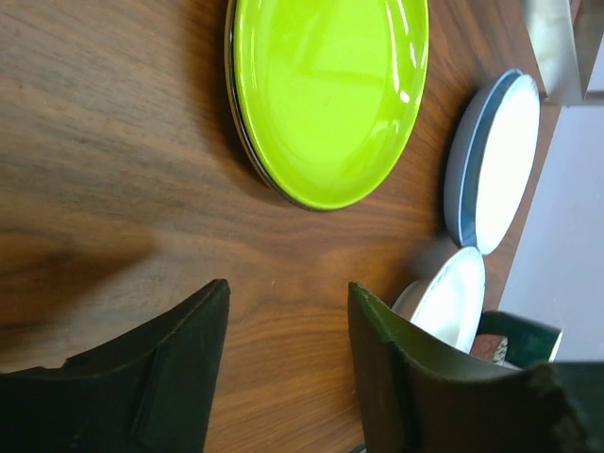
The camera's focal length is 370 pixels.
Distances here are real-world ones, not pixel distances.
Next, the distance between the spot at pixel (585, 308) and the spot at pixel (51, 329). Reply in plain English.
Estimated: 838 millimeters.
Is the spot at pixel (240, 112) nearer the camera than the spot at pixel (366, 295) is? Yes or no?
No
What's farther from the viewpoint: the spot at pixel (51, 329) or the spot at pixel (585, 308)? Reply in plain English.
The spot at pixel (585, 308) is further away.
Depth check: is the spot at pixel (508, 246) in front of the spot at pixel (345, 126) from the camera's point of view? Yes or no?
No
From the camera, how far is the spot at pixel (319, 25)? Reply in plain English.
I'd say 186 millimeters.
